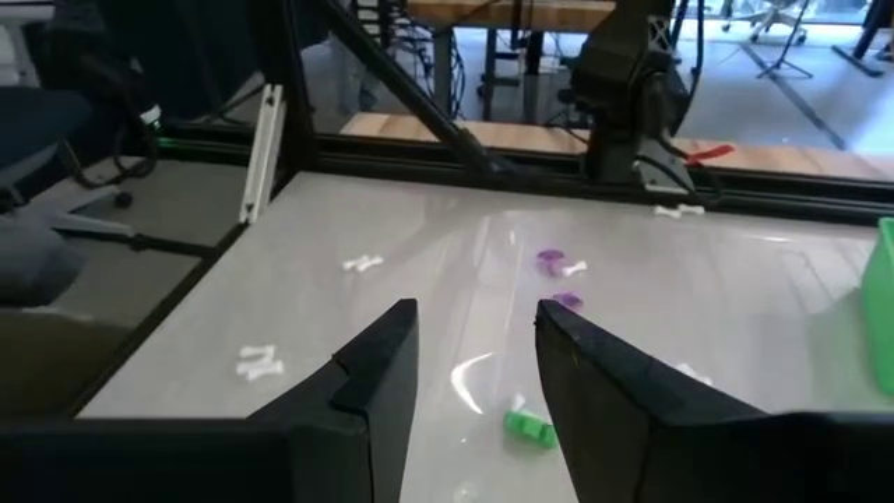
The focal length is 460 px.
Is the green trinket at (528, 428) less than 50cm from the gripper's fingertips? (Y/N) Y
